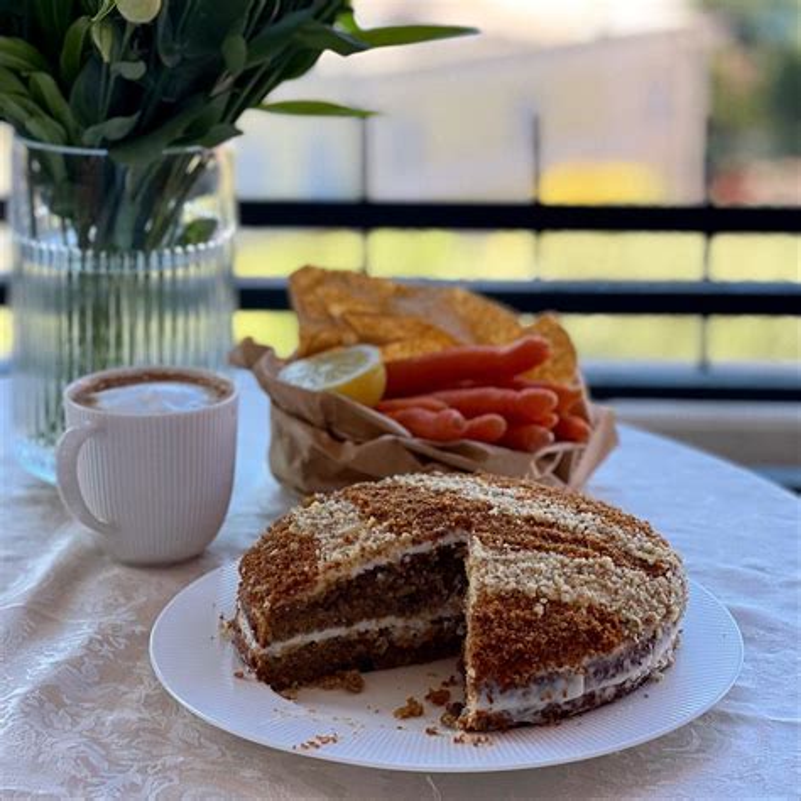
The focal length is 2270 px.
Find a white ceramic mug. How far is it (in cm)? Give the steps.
Pixel: (149, 468)
Opposite edges: (95, 374), (196, 553)
Span in pixels = √((196 − 95)² + (553 − 374)²) = 206 px
Actual span ≈ 10.4 cm
Distance from the camera = focal length × actual span ÷ span in pixels = 2270 × 10.4 ÷ 206 = 114.6 cm
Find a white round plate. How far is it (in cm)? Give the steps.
Pixel: (384, 692)
Opposite edges: (161, 681), (708, 707)
Span in pixels = √((708 − 161)² + (707 − 681)²) = 548 px
Actual span ≈ 24.1 cm
Distance from the camera = focal length × actual span ÷ span in pixels = 2270 × 24.1 ÷ 548 = 99.8 cm
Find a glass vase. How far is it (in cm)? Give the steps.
Pixel: (112, 274)
Opposite edges: (17, 457), (186, 149)
Span in pixels = √((186 − 17)² + (457 − 149)²) = 351 px
Actual span ≈ 19.4 cm
Distance from the camera = focal length × actual span ÷ span in pixels = 2270 × 19.4 ÷ 351 = 125.5 cm
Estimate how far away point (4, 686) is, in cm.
103.4
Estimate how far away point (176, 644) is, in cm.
103.4
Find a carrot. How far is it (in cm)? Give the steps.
Pixel: (463, 365)
Opposite edges: (387, 381), (548, 350)
Span in pixels = √((548 − 387)² + (381 − 350)²) = 164 px
Actual span ≈ 9.2 cm
Distance from the camera = focal length × actual span ÷ span in pixels = 2270 × 9.2 ÷ 164 = 127.3 cm
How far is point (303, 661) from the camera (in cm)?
104.2
